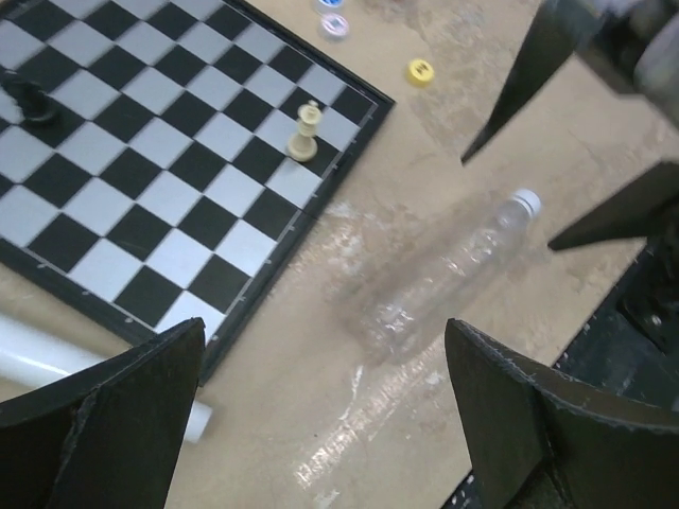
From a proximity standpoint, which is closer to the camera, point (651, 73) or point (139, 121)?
point (651, 73)

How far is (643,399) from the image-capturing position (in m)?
0.396

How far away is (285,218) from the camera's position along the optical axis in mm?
343

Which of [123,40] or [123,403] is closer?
[123,403]

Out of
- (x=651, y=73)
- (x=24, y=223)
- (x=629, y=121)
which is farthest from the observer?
(x=629, y=121)

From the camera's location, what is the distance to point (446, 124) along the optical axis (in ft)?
1.474

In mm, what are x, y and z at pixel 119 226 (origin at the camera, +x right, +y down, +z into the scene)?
(-169, -23, 306)

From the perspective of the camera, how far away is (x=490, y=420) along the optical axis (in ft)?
0.334

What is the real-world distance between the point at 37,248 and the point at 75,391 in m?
0.264

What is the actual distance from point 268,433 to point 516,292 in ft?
0.866

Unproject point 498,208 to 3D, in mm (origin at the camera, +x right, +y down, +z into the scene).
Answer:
(144, -47, 390)

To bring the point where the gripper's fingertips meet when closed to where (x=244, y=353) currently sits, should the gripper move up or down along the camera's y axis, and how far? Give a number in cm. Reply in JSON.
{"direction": "down", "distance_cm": 5.0}

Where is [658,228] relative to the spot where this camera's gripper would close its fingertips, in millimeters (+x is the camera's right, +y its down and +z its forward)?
(160, -39, 50)

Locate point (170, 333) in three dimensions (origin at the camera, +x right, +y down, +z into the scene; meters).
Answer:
(-0.053, 0.023, 0.123)

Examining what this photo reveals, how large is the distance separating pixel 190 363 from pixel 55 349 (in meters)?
0.192

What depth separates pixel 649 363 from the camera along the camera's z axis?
0.411m

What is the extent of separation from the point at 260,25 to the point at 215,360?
317mm

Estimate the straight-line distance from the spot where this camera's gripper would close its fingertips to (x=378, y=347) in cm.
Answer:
21.3

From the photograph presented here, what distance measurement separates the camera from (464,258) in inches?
15.27

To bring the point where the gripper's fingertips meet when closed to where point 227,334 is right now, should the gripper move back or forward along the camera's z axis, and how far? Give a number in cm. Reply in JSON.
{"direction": "forward", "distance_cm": 15.5}

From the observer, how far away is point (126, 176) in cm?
31.9

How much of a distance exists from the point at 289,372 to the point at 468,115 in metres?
0.339

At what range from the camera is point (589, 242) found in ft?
0.746

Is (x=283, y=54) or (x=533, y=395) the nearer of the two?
(x=533, y=395)

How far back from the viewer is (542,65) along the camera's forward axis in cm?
17.4

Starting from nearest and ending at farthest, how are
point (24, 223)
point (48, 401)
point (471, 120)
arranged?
1. point (48, 401)
2. point (24, 223)
3. point (471, 120)

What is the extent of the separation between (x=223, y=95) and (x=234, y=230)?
0.420ft
